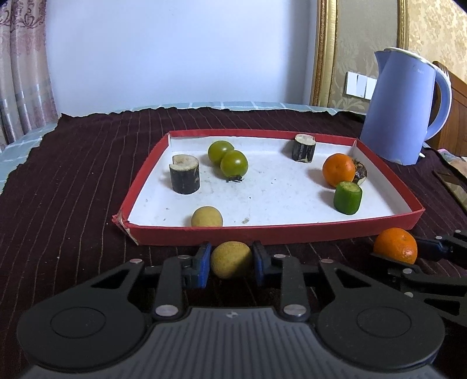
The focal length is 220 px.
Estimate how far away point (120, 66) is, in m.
0.718
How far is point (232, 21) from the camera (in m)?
0.626
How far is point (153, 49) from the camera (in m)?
0.689
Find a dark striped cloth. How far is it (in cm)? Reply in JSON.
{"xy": [59, 201], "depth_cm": 22.6}
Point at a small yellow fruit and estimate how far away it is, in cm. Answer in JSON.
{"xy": [232, 258], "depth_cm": 13.1}
